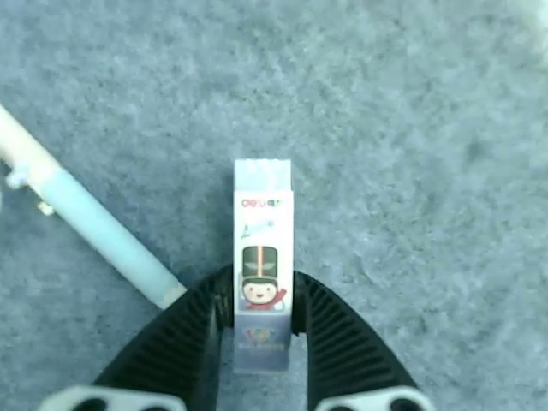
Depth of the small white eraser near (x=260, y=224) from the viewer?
11.2 centimetres.
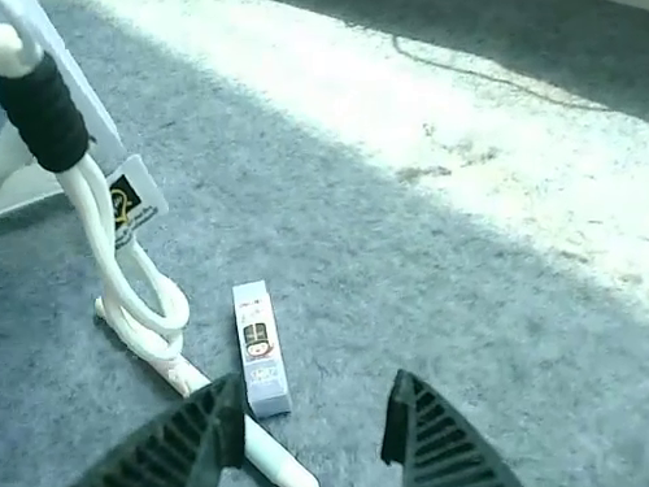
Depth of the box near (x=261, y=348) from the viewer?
25.5 centimetres.
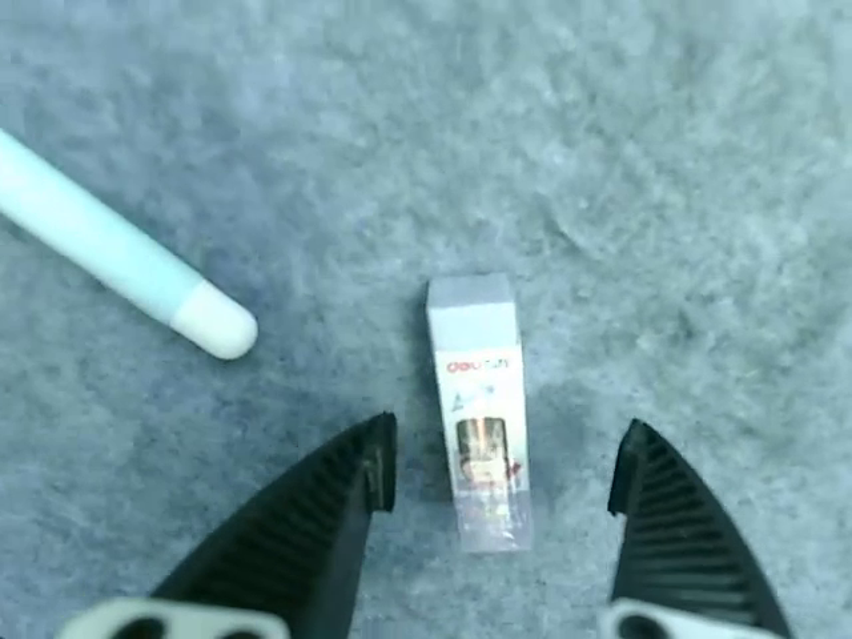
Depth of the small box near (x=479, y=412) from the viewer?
12.0 centimetres.
